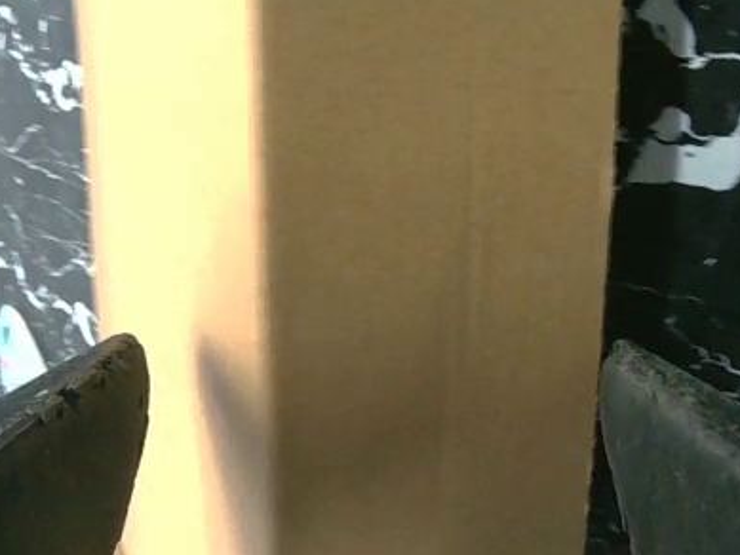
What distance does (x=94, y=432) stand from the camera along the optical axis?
123 mm

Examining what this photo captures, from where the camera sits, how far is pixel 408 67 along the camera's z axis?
0.114m

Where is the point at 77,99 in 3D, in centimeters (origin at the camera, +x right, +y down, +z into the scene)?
(-14.8, -9.0, 41.6)

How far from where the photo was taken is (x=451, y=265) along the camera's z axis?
0.124 m

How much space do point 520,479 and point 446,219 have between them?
0.157 ft

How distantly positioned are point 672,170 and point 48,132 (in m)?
0.372

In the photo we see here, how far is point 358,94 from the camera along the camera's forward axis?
0.113 m

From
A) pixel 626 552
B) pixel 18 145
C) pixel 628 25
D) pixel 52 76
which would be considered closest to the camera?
pixel 628 25

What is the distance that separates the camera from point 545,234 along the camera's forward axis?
12.8 centimetres

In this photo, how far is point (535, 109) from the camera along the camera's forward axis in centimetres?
12.2

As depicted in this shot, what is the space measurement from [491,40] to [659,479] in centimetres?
6.8

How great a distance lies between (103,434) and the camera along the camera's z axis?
12.6 cm

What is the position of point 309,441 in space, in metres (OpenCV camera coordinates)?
(-0.009, 0.024, 0.123)

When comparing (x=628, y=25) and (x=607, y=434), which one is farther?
(x=628, y=25)

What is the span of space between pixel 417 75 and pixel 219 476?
0.260 feet

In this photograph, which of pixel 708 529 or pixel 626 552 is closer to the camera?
pixel 708 529

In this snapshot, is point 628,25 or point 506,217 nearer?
point 506,217

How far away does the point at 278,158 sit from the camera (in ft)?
0.369

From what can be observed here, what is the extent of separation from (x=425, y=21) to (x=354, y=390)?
5.4cm

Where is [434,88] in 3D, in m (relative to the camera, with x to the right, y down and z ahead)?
(0.009, -0.027, 0.116)

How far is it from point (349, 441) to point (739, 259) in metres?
0.097

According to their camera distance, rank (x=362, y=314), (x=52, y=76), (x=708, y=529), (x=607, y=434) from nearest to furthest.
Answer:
1. (x=708, y=529)
2. (x=362, y=314)
3. (x=607, y=434)
4. (x=52, y=76)

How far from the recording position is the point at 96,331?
1.465ft
